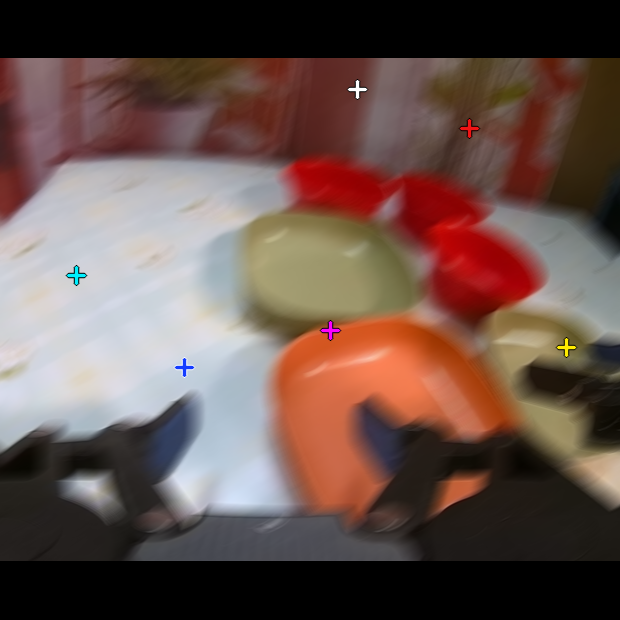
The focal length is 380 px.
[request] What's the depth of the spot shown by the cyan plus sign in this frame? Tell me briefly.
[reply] Roughly 0.288 m from the viewpoint.
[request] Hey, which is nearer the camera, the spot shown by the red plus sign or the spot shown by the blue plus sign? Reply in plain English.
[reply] The spot shown by the blue plus sign, by the look of it.
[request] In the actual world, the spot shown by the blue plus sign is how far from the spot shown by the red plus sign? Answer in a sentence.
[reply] They're about 0.602 m apart.
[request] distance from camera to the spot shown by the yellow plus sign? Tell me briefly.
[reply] Maybe 0.300 m.
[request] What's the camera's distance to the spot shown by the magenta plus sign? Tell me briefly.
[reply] 0.241 m.
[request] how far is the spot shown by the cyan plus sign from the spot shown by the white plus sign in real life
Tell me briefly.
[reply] Approximately 0.499 m.
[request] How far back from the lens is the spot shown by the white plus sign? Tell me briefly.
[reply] Roughly 0.541 m.
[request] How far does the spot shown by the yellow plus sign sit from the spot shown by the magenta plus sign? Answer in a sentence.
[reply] That's roughly 0.238 m.
